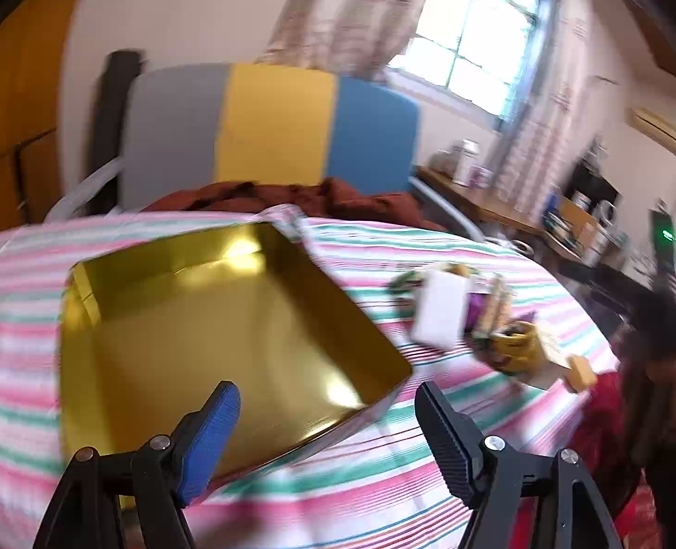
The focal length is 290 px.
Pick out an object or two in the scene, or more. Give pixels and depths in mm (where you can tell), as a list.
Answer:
- tan block (581, 374)
- person (673, 390)
- gold metal tin (222, 335): 268 mm
- striped bedcover (381, 507): 162 mm
- brown blanket (297, 197): 864 mm
- white box (441, 311): 342 mm

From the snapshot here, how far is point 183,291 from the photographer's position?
30.2 cm

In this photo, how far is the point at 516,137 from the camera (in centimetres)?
132.0

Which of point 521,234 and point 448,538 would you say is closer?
point 448,538

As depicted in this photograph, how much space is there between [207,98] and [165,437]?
41.02 inches

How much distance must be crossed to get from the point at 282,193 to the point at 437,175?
83.3cm

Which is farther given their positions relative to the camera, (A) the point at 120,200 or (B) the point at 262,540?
(A) the point at 120,200

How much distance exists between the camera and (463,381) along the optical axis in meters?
0.29

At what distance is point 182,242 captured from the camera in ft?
1.02

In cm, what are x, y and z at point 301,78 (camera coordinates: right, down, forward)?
(-12.0, -70.5, 84.3)

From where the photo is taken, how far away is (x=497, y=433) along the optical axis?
0.24 metres

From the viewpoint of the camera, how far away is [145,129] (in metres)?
0.74

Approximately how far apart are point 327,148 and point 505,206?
1.03 meters

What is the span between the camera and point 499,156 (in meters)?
1.45

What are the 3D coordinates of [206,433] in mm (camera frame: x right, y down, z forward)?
(-40, 48, 71)

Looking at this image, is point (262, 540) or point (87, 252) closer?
point (262, 540)

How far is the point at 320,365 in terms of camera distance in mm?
269

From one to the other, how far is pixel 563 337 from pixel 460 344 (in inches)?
12.94
